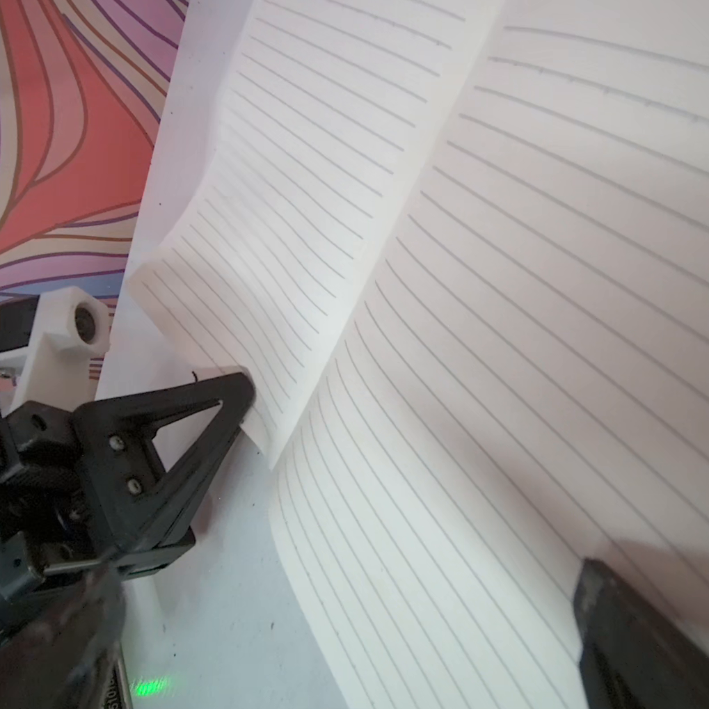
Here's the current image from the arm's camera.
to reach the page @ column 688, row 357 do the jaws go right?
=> Yes
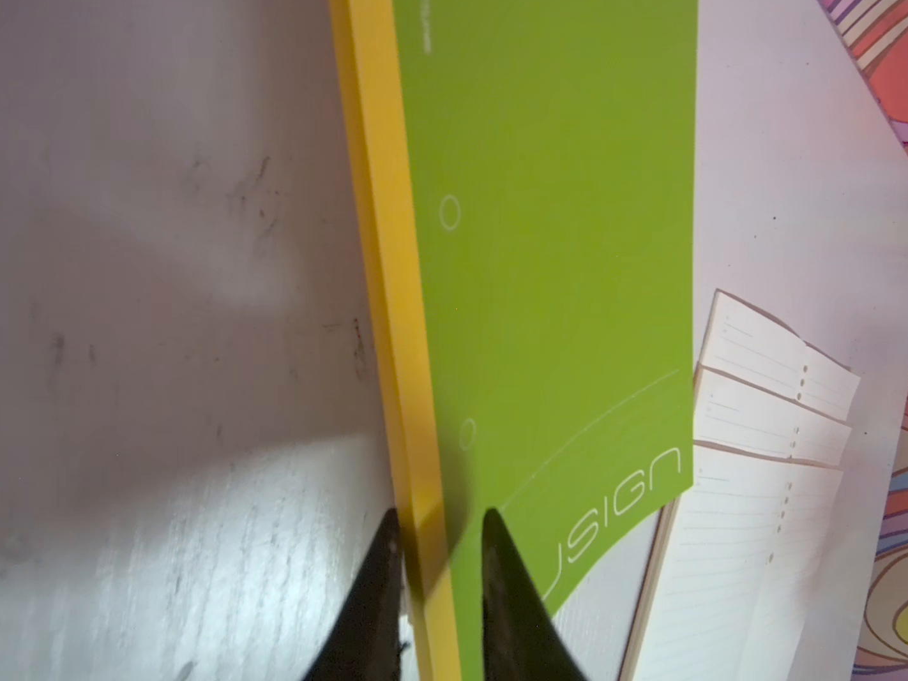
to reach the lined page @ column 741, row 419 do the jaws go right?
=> Yes
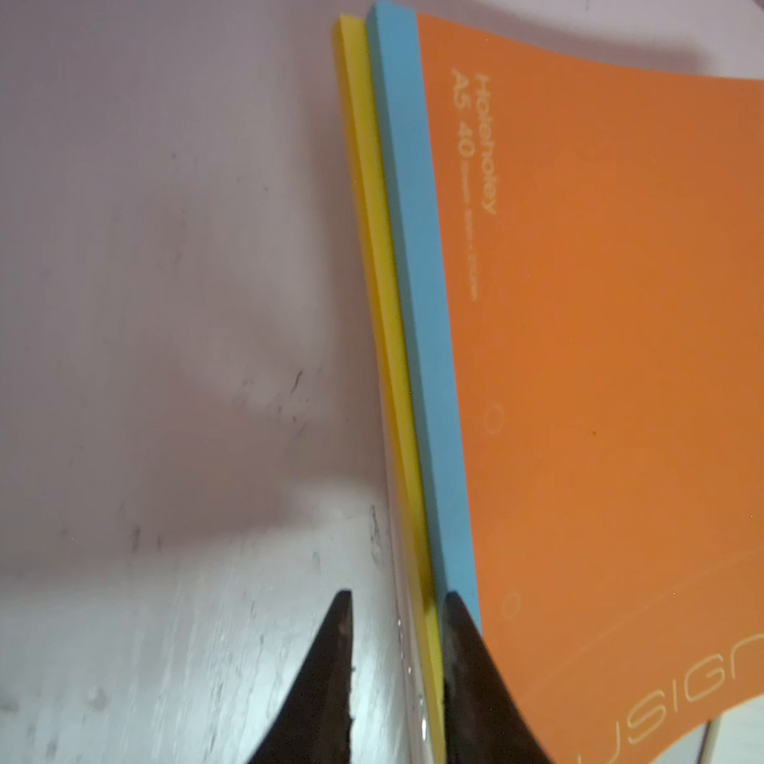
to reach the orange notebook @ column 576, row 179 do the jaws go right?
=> Yes
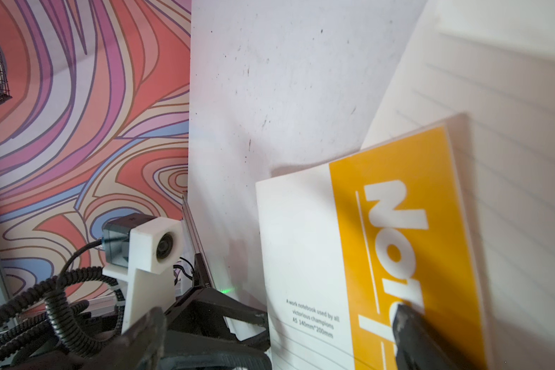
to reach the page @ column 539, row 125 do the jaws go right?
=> Yes
